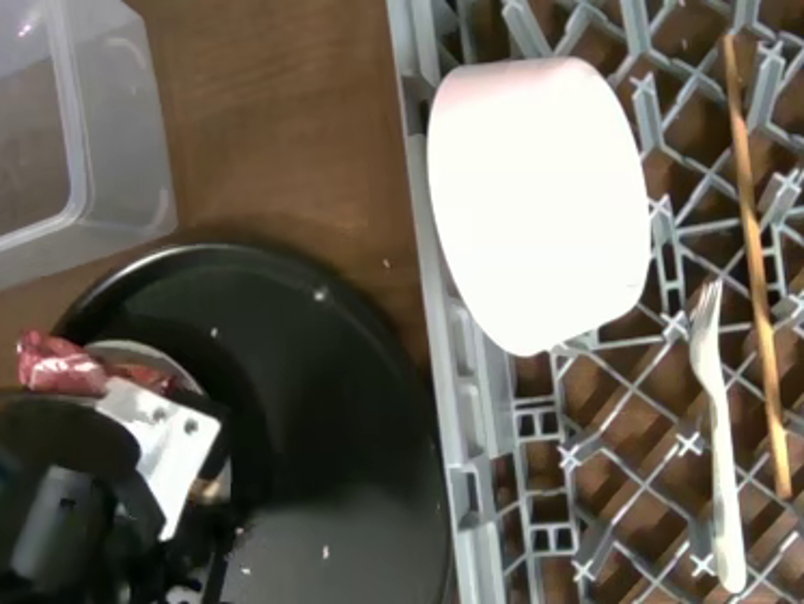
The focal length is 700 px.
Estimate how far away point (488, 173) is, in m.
0.239
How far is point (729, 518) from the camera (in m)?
0.361
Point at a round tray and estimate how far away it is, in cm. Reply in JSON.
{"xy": [287, 348], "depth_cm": 47.0}
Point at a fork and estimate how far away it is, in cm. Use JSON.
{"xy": [703, 348], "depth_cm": 36.1}
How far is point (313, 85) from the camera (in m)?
0.464
